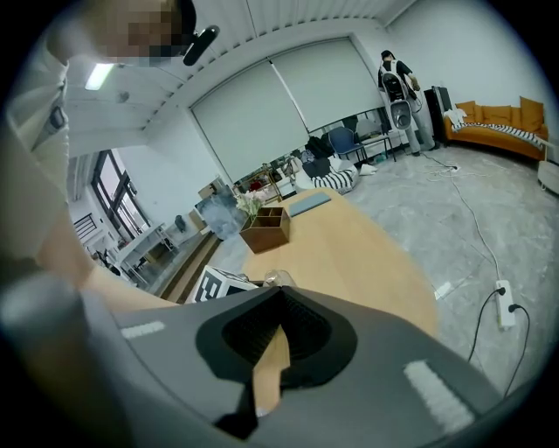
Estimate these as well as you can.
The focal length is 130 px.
> What's the camera's distance to the spot at pixel (309, 264)?
A: 0.34 meters
B: 0.17 meters
A
> Guess how far the spot at pixel (352, 260) is from the lens.
A: 0.51 meters
B: 0.28 meters
B
> Check which of the spot at pixel (399, 160) and the spot at pixel (191, 134) is farther from the camera.
A: the spot at pixel (191, 134)
B: the spot at pixel (399, 160)
A
> what is distance of the spot at pixel (332, 143) to the camera
A: 1.30 meters
B: 1.89 meters
C: 0.89 meters
B
> depth of the spot at pixel (376, 132)
A: 0.90 meters
B: 2.95 meters
C: 1.63 meters
C
> So how far away from us is the spot at pixel (341, 222) in this picture?
A: 0.78 meters
B: 0.42 meters
B
> The spot at pixel (191, 134) to the spot at pixel (332, 143), how far?
A: 2.45 meters
B: 5.12 meters
A
